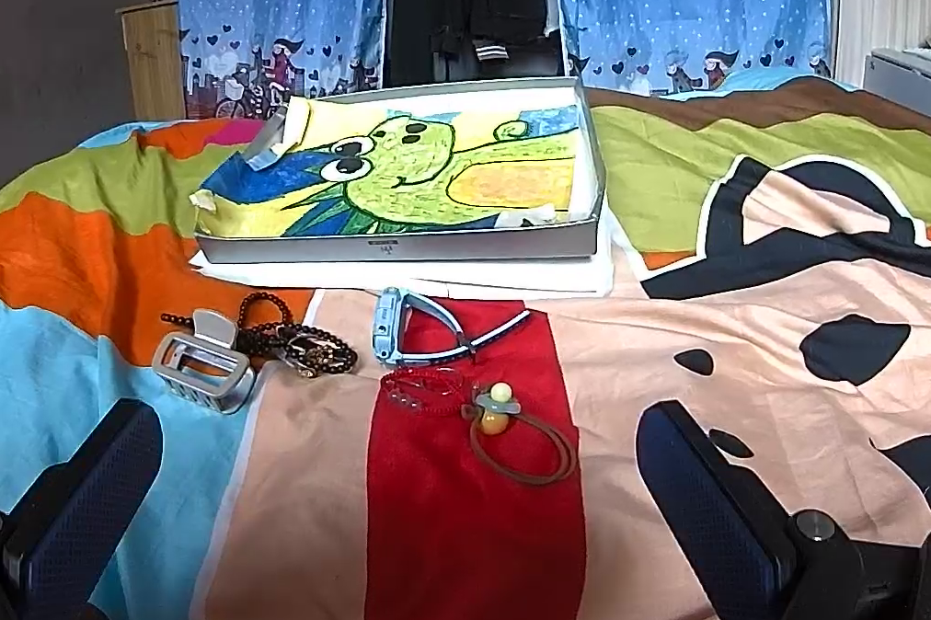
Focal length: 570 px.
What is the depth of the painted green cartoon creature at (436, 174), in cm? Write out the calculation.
True size ≈ 25.3 cm
Opposite edges: (320, 175), (573, 173)
Size in pixels = √((573 − 320)² + (175 − 173)²) = 253 px
Depth = focal length × true size / size in pixels = 570 × 25.3 / 253 = 57.0 cm
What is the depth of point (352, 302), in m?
0.452
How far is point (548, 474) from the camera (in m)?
0.270
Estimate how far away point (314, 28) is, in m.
1.317
